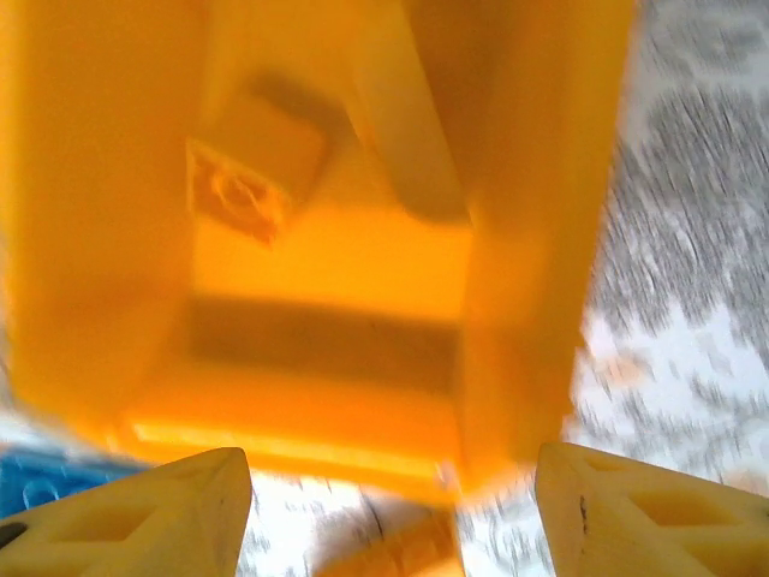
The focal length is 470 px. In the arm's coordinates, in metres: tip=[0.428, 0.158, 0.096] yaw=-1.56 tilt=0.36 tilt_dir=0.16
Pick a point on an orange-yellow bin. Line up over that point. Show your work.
Orange-yellow bin: at (382, 341)
Spot straight below the gripper: (402, 370)
Gap right in the image ≈ -0.007 m
Gap up in the image ≈ 0.010 m
Image right, in the arm's axes = (cos(yaw), sin(yaw)) = (cos(-1.56), sin(-1.56)) = (0.011, -1.000)
Image up, in the arm's axes = (-sin(yaw), cos(yaw)) = (1.000, 0.011)
Move = gap right · image right + gap up · image up = -0.007 · (0.011, -1.000) + 0.010 · (1.000, 0.011) = (0.010, 0.007) m
Goal = tip + move = (0.428, 0.158) + (0.010, 0.007) = (0.438, 0.165) m
Distance to move = √(0.010² + 0.007²) = 0.012 m
Lined up already (within 0.02 m)? 0.012 < 0.02, so yes
